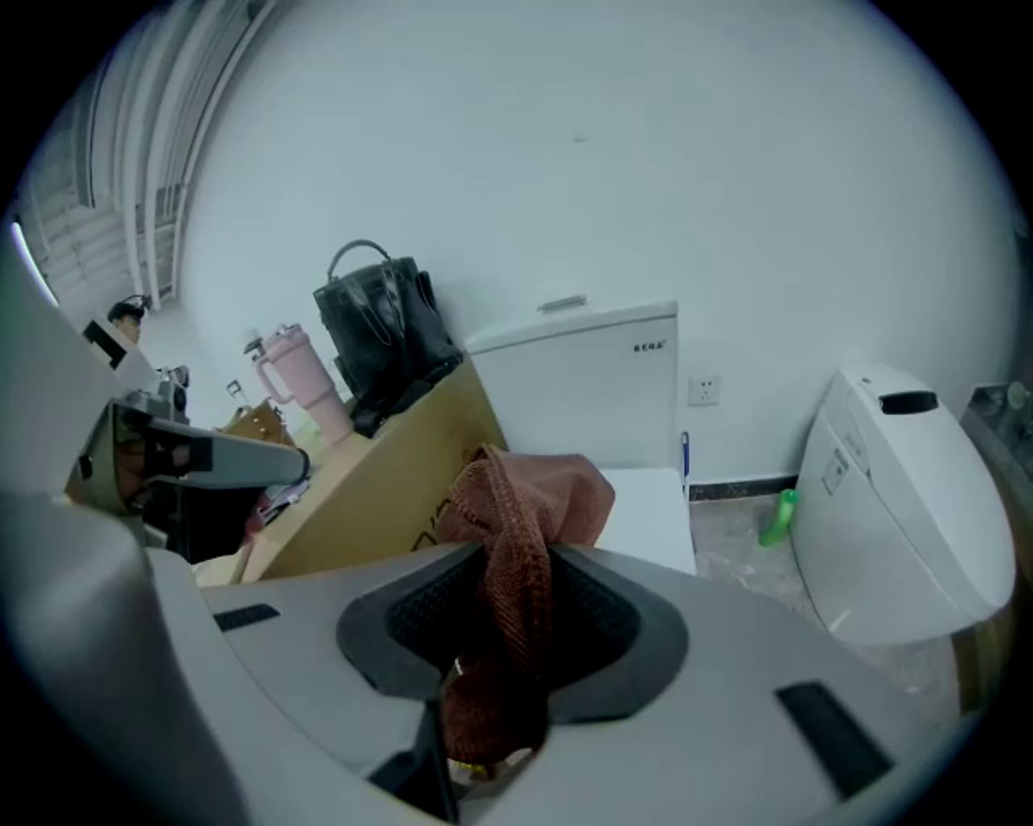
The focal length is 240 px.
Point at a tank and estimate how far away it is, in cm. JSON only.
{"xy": [586, 383], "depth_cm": 39.3}
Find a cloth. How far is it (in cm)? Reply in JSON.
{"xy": [514, 504], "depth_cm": 10.1}
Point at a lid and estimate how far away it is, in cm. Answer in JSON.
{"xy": [507, 334], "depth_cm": 38.6}
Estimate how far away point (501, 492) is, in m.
0.106
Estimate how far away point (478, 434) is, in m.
0.629
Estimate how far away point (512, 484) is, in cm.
10.7
